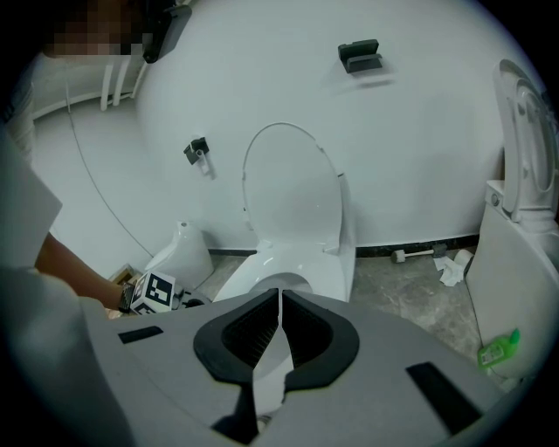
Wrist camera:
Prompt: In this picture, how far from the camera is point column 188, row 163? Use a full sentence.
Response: The distance between the lens and point column 188, row 163 is 95 centimetres.

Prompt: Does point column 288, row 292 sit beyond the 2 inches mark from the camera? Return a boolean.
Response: True

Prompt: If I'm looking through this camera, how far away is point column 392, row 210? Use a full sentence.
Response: From where the picture was taken, point column 392, row 210 is about 57 centimetres away.

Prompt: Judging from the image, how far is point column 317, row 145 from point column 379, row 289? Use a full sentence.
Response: The estimated distance from point column 379, row 289 to point column 317, row 145 is 73 centimetres.

